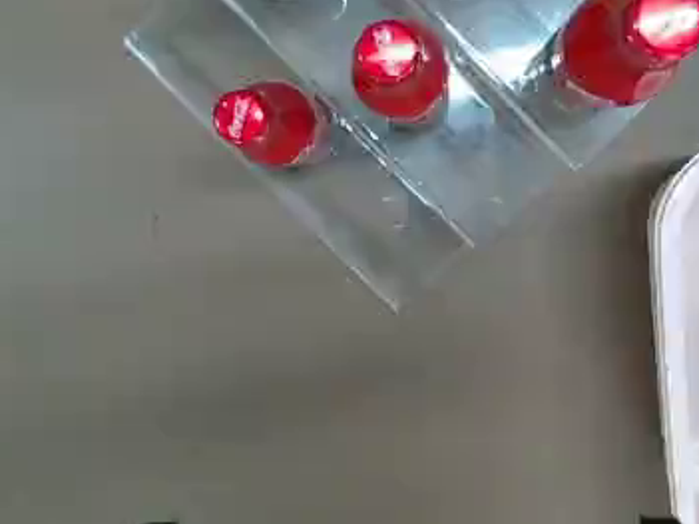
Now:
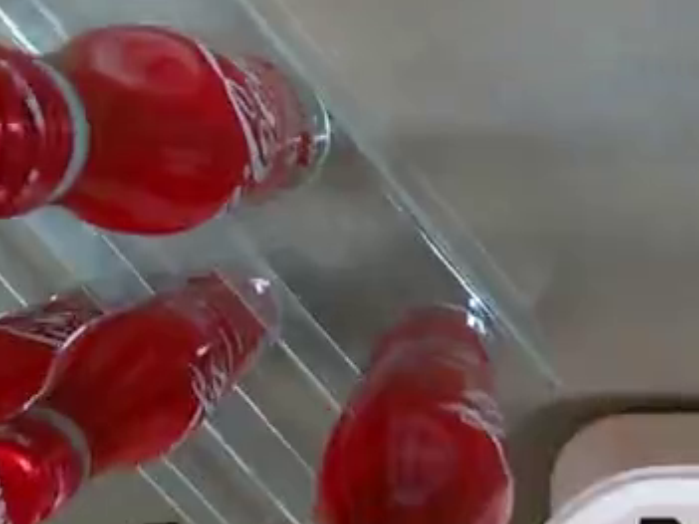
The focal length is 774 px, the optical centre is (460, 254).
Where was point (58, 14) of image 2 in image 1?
out of view
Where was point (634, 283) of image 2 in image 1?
[695, 65]
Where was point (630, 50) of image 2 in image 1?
out of view
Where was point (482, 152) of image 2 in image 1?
out of view
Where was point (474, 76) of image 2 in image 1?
out of view
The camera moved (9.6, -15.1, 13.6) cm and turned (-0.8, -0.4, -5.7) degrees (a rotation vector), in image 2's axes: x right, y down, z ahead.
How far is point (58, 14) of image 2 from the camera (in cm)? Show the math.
Match in image 1: out of view, so can't triangulate
Depth by eye ≈ 43.2 cm
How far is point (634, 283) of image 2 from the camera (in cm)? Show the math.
Match in image 1: (695, 65)
Lens distortion: small
Corrected for the turn = (695, 65) rotated by (0.8, 0.4, 5.7) degrees = (720, 78)
Disparity in y = 78 − 283 = -205 px
Pixels from centre = 78 − 254 = -176 px
Depth = (focal length × move down − pixels from centre × move ahead) / disparity = (774 × (-15.1) − (-176) × 13.6) / (-205) = (-11687.4 − (-2393.6)) / (-205) = -9293.8 / (-205) = 45.3 cm
